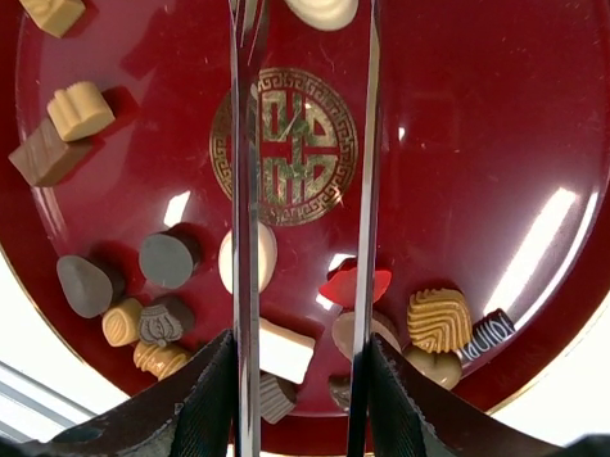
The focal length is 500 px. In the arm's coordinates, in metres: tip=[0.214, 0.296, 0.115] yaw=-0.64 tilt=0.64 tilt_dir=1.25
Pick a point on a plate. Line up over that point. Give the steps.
Plate: pixel (529, 93)
Spot straight below the gripper: (346, 275)
Error right in the picture ≈ 0.071 m
Error up in the picture ≈ 0.078 m
Picture right, in the arm's axes = (cos(yaw), sin(yaw)) = (cos(-0.64), sin(-0.64)) = (0.802, -0.597)
Picture up, in the arm's axes = (-sin(yaw), cos(yaw)) = (0.597, 0.802)
Move = error right × picture right + error up × picture up = 0.071 × (0.802, -0.597) + 0.078 × (0.597, 0.802) = (0.104, 0.020) m
Goal = tip + move = (0.214, 0.296) + (0.104, 0.020) = (0.318, 0.316) m
Distance to move = √(0.104² + 0.020²) = 0.106 m
Already lined up (within 0.02 m)? 0.106 ≥ 0.02, so no
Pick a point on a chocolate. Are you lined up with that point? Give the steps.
Chocolate: pixel (44, 157)
Spot straight below the gripper: (346, 275)
Error right in the picture ≈ -0.146 m
Error up in the picture ≈ 0.050 m
Picture right, in the arm's axes = (cos(yaw), sin(yaw)) = (cos(-0.64), sin(-0.64)) = (0.802, -0.597)
Picture up, in the arm's axes = (-sin(yaw), cos(yaw)) = (0.597, 0.802)
Move = error right × picture right + error up × picture up = -0.146 × (0.802, -0.597) + 0.050 × (0.597, 0.802) = (-0.087, 0.127) m
Goal = tip + move = (0.214, 0.296) + (-0.087, 0.127) = (0.127, 0.423) m
Distance to move = √((-0.087)² + 0.127²) = 0.154 m
Lined up (within 0.02 m)? 0.154 ≥ 0.02, so no
